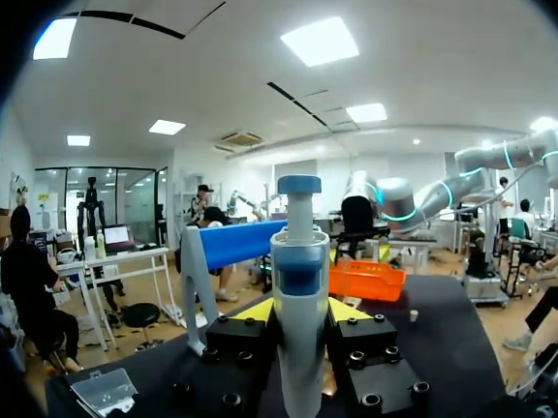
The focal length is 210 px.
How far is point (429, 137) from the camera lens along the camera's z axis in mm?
3250

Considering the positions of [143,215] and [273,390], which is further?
[143,215]

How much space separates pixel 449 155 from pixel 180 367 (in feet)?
19.663

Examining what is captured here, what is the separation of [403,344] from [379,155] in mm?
5459

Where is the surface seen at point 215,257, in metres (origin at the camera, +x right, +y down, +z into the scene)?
(-0.107, 0.080, 0.326)

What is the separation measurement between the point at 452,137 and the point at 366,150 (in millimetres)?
2301

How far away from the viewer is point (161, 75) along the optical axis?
1726mm

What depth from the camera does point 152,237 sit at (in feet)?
16.783

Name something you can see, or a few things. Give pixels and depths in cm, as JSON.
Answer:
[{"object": "pipette", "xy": [299, 301], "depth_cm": 7.9}]

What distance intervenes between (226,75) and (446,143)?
4.526m

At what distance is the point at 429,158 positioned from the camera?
4.146 m

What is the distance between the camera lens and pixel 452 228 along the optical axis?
369.2 centimetres

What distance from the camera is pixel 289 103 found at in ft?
9.192

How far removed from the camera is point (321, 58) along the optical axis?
162.1 cm

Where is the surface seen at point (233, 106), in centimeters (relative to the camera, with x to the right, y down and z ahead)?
(-72.0, -157.7, 284.9)

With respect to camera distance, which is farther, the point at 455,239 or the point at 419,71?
the point at 455,239

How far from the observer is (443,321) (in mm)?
346

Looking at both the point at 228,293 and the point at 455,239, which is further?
the point at 455,239
